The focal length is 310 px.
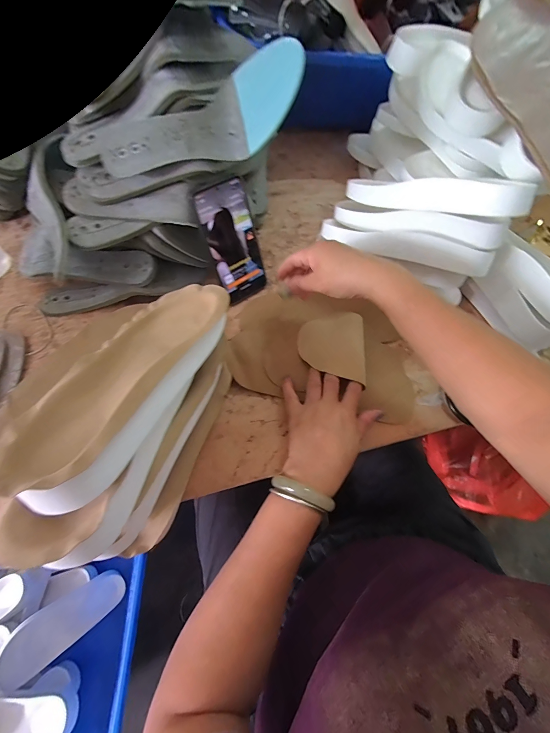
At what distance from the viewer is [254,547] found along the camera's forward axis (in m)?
0.30

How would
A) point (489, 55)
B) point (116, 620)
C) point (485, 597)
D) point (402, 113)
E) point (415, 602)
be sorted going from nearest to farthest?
point (485, 597) < point (415, 602) < point (489, 55) < point (402, 113) < point (116, 620)

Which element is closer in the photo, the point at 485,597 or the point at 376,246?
the point at 485,597

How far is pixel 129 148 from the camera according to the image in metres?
0.36

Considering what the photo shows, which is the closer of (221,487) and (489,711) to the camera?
(489,711)

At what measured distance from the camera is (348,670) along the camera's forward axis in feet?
0.61

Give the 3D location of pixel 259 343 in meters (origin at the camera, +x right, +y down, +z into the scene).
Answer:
(-0.022, -0.033, 0.441)

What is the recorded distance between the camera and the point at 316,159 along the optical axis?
673 millimetres

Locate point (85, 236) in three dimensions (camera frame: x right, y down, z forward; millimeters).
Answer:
(-241, -165, 391)

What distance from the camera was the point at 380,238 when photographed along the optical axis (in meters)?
0.43

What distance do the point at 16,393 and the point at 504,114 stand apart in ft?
2.17

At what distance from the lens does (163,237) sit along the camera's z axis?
420 millimetres

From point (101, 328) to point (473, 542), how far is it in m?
0.63

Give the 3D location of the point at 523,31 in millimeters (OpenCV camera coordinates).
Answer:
(289, -389, 356)

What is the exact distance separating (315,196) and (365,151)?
12.8 centimetres

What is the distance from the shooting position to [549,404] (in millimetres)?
277

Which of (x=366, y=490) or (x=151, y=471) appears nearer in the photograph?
(x=151, y=471)

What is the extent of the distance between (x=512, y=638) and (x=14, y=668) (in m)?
0.86

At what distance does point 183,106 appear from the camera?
35.3 cm

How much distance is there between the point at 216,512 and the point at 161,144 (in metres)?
0.51

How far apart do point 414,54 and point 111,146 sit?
0.43 m

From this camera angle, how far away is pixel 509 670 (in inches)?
6.63

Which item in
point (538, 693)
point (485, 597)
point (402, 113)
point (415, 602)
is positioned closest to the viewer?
point (538, 693)
